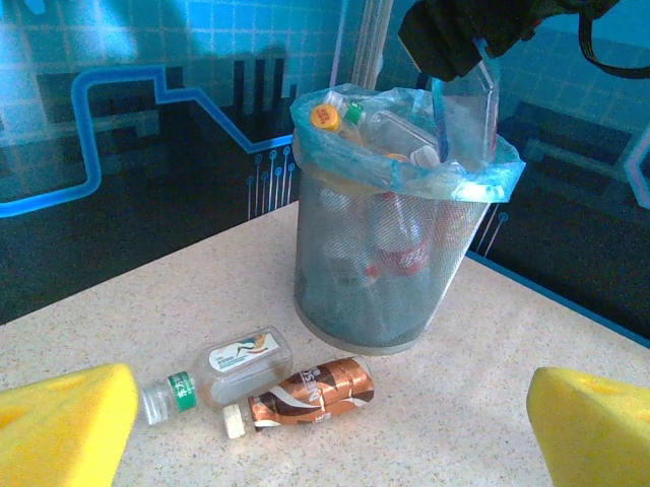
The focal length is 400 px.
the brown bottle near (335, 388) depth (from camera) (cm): 42.2
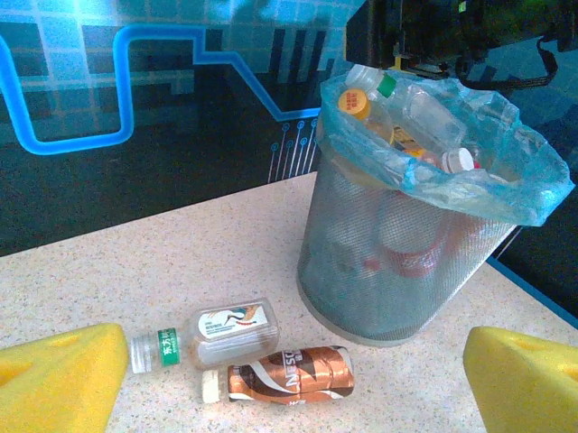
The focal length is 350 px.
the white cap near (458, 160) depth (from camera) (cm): 34.9
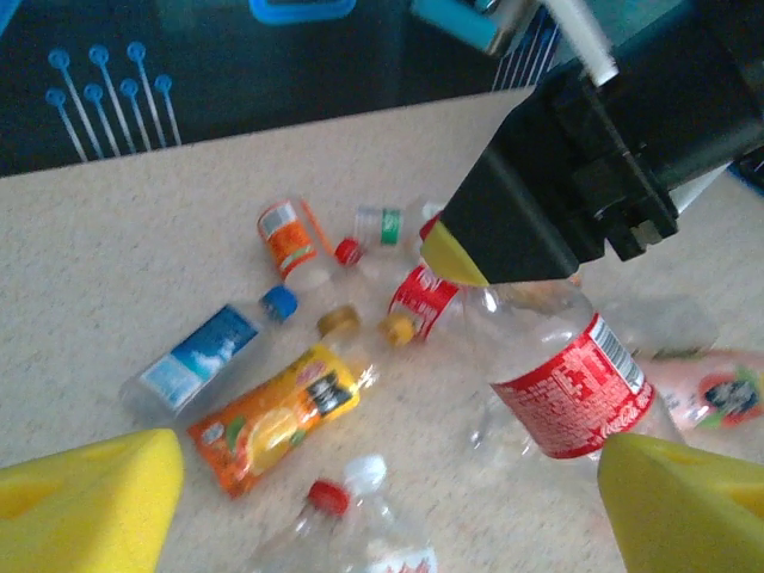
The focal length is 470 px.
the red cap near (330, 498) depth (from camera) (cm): 32.8
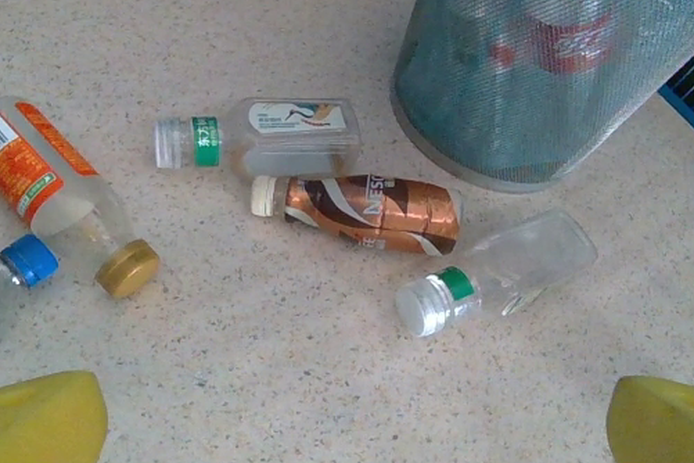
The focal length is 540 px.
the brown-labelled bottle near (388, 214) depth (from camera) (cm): 40.8
